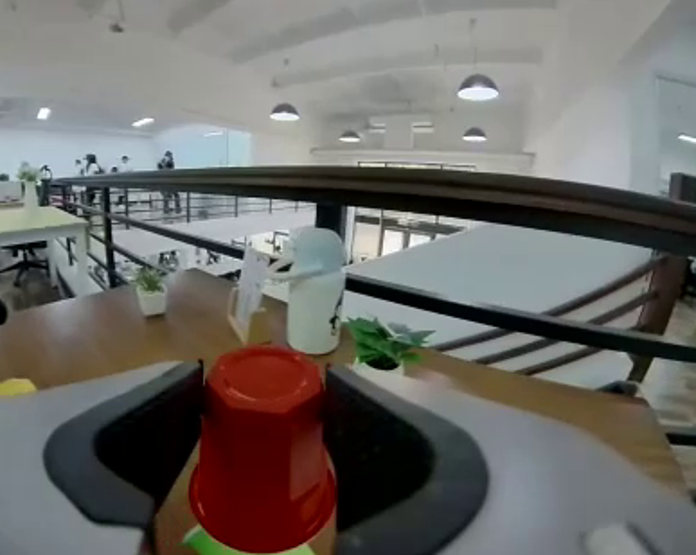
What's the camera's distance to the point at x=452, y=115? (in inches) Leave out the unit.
191.9
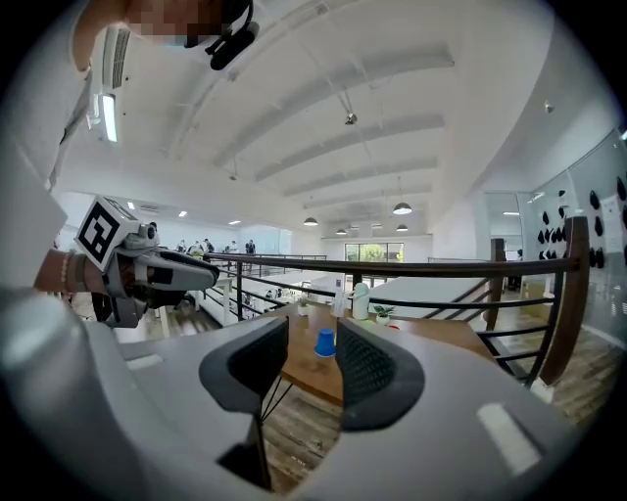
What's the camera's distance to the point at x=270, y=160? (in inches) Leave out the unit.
141.8
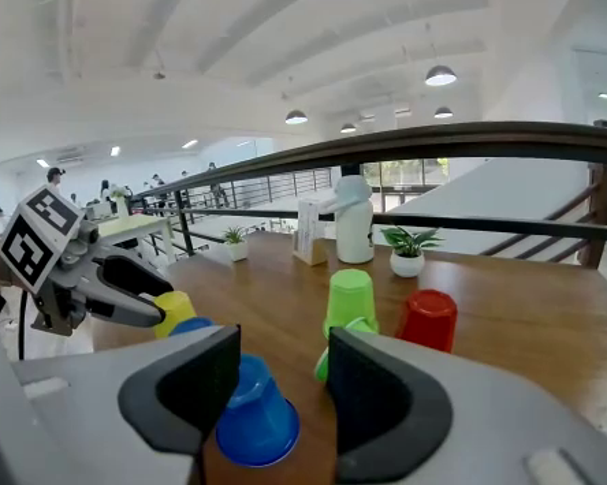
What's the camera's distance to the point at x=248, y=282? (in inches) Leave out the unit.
16.7
